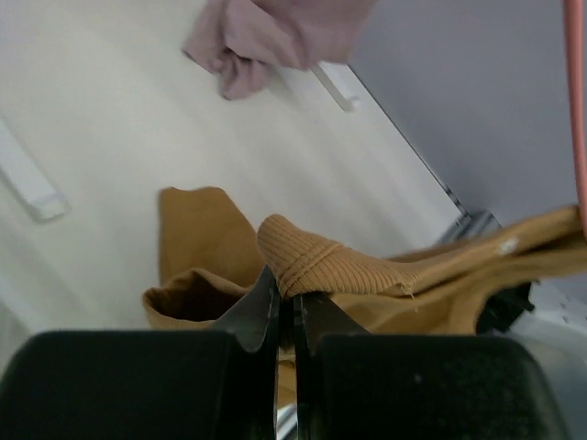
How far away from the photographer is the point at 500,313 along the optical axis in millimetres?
447

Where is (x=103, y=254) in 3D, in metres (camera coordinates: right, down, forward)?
(-0.206, 0.033, 0.382)

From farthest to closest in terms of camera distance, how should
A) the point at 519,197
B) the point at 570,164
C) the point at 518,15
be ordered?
the point at 519,197, the point at 570,164, the point at 518,15

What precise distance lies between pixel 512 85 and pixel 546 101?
0.06m

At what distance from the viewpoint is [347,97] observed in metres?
0.66

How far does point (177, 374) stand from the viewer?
3.2 cm

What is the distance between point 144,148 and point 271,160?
179 mm

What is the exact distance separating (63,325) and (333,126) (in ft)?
1.62

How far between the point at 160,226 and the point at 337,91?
416 mm

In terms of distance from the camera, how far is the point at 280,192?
1.721 ft

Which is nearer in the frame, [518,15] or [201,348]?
[201,348]

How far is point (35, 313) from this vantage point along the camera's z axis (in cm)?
33.5

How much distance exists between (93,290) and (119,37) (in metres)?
0.36

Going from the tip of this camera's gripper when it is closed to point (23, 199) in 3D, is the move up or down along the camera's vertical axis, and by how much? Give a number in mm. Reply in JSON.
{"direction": "up", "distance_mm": 43}

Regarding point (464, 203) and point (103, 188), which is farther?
point (464, 203)

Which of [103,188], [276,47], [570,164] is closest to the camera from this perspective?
[103,188]

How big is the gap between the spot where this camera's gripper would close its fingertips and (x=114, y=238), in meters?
0.32

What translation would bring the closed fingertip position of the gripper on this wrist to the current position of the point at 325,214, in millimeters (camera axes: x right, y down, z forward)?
(48, -33, 398)

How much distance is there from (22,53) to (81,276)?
28.9 cm

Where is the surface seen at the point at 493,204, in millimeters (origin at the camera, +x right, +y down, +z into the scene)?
(419, -39, 747)

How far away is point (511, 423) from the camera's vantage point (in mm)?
29

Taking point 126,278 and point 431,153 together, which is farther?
point 431,153

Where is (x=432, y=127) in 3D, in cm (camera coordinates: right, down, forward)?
(29.1, -20.2, 75.3)

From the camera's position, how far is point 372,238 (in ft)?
1.88

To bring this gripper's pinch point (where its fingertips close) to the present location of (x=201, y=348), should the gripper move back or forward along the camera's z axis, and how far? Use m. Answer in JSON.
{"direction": "back", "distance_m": 0.116}

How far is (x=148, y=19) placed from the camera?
21.17 inches

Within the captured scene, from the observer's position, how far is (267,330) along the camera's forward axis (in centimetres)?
7.9
